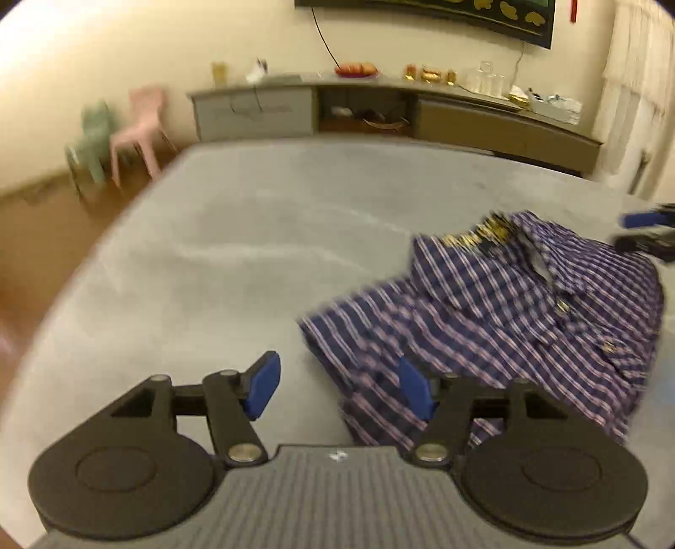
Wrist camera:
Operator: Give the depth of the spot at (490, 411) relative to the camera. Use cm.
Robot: 8.4 centimetres
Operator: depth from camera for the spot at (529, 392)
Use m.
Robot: 0.079 metres
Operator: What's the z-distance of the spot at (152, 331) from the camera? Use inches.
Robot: 10.1 inches
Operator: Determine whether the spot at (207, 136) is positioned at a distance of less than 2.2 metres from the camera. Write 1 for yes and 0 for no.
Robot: 1
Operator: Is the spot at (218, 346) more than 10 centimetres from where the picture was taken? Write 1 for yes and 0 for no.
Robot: 1
